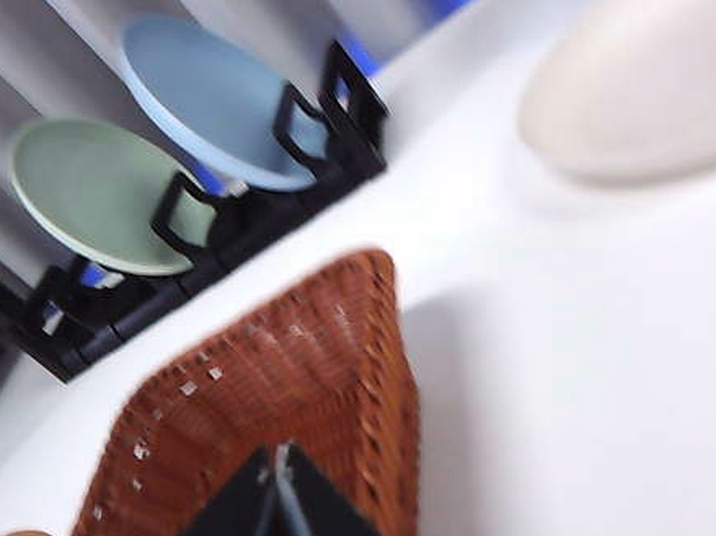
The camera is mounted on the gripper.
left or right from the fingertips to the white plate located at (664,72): Right
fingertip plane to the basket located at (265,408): 28.2 centimetres
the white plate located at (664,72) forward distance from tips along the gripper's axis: 32.7 centimetres
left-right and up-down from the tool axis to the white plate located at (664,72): Right: 21.4 centimetres, up: 5.4 centimetres
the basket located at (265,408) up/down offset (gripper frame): Down: 13.2 centimetres
